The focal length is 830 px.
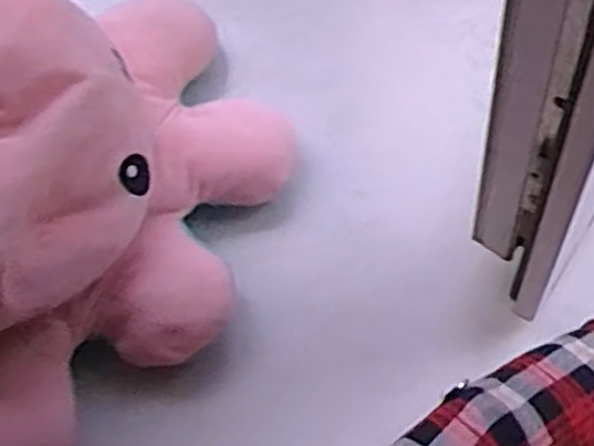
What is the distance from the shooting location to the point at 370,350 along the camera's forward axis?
533 mm

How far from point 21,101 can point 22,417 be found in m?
0.18

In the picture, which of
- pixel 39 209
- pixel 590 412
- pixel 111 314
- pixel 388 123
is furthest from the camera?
pixel 388 123

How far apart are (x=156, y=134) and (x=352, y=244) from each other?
0.14 m

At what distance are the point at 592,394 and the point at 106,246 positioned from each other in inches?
11.16

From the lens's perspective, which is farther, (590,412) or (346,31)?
(346,31)

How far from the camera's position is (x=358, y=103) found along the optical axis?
0.60 metres

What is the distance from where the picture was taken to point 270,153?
557 millimetres

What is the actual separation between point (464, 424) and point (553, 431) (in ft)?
0.15

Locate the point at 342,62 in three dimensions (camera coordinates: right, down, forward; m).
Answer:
(0.036, -0.119, 0.619)

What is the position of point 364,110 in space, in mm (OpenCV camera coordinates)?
(50, -81, 595)

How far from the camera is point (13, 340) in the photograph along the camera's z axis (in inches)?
19.66

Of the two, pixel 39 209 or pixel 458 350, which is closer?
pixel 39 209

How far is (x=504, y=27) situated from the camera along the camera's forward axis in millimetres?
325

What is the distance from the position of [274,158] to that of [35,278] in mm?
165

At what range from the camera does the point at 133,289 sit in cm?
51.0

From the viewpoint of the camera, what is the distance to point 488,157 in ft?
1.38

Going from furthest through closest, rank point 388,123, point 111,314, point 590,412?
point 388,123
point 111,314
point 590,412

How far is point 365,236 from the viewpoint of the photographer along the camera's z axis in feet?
1.81

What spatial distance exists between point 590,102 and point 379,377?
0.919ft

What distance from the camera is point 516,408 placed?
1.139ft

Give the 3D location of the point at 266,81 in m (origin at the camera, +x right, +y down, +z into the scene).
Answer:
(-0.020, -0.105, 0.625)
